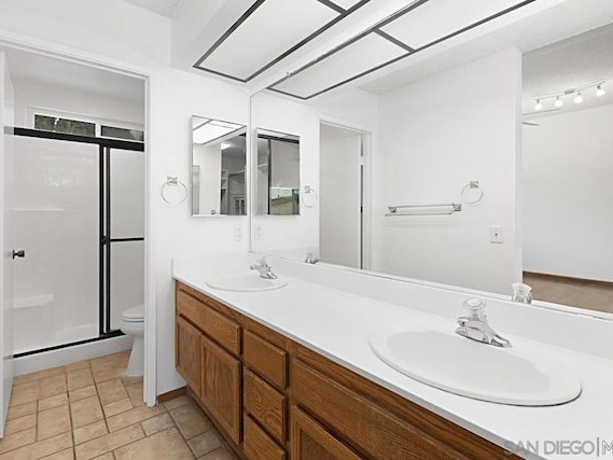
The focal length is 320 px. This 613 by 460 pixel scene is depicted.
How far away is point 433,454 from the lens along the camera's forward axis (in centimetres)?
70

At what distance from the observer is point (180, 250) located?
2153 millimetres

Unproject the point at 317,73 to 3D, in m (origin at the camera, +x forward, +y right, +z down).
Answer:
(1.90, 0.06, -0.92)

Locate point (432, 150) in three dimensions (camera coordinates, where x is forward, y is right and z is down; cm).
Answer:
(135, 52, -33)

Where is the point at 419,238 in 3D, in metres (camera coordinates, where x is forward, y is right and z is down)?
(1.41, 0.49, 0.04)

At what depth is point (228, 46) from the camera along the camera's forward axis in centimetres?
187

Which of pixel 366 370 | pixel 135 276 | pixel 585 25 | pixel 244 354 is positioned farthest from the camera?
pixel 135 276

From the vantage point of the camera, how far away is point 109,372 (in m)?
2.54

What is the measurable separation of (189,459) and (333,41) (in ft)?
7.49

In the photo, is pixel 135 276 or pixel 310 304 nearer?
pixel 310 304

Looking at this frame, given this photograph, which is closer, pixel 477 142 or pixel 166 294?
pixel 477 142

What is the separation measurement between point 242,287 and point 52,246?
212cm

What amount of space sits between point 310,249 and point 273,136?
875mm

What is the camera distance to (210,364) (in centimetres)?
167

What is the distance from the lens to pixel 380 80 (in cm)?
156

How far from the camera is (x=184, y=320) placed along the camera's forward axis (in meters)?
1.97

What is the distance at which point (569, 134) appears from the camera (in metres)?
1.03

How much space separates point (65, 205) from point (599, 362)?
3682 millimetres

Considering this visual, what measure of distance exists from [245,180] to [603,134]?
198cm

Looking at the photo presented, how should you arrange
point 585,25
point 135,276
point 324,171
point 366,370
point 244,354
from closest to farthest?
1. point 366,370
2. point 585,25
3. point 244,354
4. point 324,171
5. point 135,276

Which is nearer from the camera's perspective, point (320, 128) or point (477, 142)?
point (477, 142)

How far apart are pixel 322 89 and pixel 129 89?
2.07m

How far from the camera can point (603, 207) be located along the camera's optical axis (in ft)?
3.18
